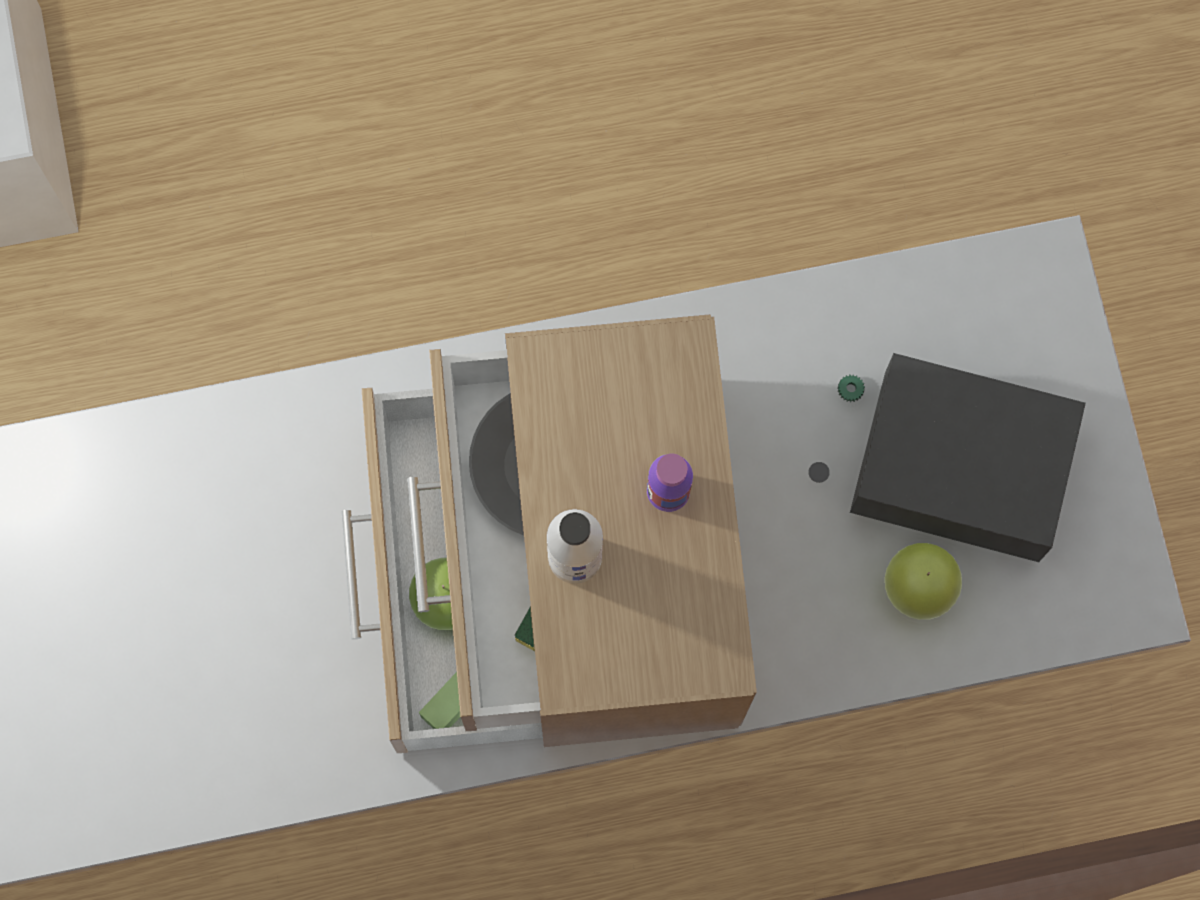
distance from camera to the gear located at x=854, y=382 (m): 2.92
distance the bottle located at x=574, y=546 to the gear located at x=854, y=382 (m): 0.55
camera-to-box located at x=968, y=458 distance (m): 2.82
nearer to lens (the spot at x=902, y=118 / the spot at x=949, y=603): spot at x=949, y=603
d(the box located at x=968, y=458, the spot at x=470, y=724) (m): 0.62
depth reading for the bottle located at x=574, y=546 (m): 2.49
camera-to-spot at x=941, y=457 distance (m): 2.82
